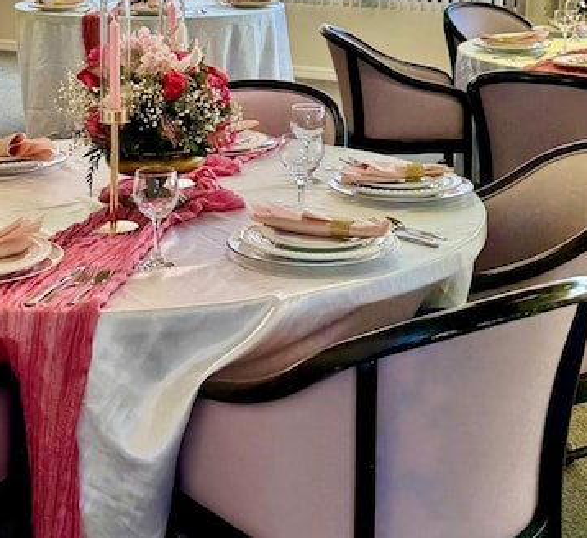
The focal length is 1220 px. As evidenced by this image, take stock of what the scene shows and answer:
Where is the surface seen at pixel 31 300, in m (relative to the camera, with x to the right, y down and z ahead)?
(-0.42, 0.05, 1.97)

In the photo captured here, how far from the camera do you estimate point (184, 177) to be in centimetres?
270

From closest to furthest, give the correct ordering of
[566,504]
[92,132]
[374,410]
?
[374,410] < [92,132] < [566,504]

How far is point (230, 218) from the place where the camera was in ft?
8.11

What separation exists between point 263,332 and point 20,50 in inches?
198

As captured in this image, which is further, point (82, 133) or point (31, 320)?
point (82, 133)

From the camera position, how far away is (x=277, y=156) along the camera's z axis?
308cm

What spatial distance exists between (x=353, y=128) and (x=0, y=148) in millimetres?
2442

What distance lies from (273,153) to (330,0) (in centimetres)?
607

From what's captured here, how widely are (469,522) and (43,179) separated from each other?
1386mm

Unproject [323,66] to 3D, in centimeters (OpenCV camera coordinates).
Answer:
(23, -155, 926)

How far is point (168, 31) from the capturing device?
2680mm

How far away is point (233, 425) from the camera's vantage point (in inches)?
76.7

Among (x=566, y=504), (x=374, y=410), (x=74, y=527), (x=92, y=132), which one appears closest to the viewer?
(x=374, y=410)

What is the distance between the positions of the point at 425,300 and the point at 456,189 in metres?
0.41

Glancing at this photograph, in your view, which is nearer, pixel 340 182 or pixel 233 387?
pixel 233 387

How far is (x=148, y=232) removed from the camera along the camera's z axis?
7.47 feet

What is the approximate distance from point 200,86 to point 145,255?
43 cm

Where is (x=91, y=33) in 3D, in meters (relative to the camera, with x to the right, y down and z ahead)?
(-0.48, -0.56, 2.87)

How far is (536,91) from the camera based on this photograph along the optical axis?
157 inches

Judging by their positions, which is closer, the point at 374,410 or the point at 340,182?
the point at 374,410

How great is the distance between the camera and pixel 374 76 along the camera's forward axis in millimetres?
4953

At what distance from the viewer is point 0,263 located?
209 centimetres
